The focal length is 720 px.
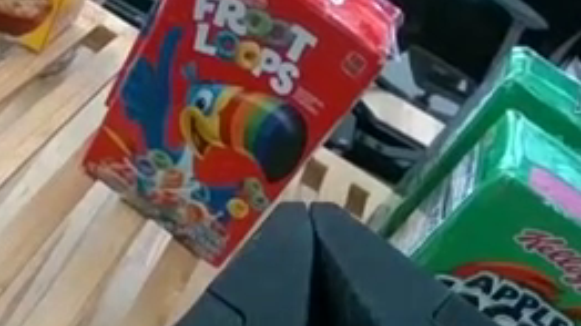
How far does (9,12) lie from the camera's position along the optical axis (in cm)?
32.6

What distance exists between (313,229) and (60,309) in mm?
182

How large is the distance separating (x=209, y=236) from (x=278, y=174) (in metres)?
0.045

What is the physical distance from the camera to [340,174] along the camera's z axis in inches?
15.99

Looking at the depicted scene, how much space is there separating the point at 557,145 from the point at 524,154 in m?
0.024

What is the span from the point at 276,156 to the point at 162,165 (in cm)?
4.8

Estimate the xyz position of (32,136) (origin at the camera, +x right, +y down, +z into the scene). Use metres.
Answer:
(-0.110, -0.012, 0.300)

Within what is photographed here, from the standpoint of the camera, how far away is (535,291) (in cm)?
23.4

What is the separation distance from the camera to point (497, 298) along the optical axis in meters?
0.241

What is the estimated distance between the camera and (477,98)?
30.2 cm

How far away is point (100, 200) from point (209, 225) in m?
0.047

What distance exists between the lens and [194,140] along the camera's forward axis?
27.2 centimetres

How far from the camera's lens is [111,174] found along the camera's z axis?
0.964ft

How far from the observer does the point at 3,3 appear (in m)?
0.324

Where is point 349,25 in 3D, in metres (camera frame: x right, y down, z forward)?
(0.019, -0.046, 0.236)

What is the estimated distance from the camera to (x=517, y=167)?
22.1 centimetres

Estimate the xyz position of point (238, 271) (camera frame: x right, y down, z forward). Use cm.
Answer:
(-0.6, 1.2, 8.0)
